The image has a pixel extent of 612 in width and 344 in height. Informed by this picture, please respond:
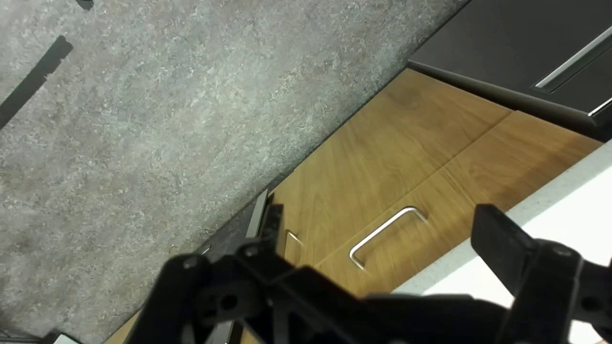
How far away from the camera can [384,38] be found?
3.589 feet

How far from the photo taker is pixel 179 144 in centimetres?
121.0

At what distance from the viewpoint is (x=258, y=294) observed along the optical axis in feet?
0.35

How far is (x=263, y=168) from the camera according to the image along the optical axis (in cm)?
124.7

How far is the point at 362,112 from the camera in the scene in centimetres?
104.1

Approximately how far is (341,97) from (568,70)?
0.78 metres

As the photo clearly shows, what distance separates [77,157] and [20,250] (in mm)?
469

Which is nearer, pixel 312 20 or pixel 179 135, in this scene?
pixel 312 20

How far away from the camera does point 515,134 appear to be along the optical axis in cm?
43.5

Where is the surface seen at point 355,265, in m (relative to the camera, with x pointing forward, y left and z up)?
(0.494, -0.068, -0.132)

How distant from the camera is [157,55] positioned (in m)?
1.11

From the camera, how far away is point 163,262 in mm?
1376

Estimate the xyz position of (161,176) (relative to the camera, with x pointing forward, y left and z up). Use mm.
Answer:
(1251, 520, -14)

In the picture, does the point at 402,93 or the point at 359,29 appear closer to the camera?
the point at 402,93

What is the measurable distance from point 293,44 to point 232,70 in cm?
21.1

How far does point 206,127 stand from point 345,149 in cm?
52.8

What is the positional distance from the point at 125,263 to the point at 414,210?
1.29 metres

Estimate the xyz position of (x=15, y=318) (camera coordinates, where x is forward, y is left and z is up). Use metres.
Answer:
(1.446, 1.200, -0.602)

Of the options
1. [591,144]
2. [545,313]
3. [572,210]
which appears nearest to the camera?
[545,313]

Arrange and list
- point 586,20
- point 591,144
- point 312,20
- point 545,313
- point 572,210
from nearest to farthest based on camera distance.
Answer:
point 545,313 < point 572,210 < point 591,144 < point 586,20 < point 312,20

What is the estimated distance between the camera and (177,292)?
0.312 ft

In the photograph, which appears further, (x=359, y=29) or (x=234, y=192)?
(x=234, y=192)

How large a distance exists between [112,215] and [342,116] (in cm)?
91.8
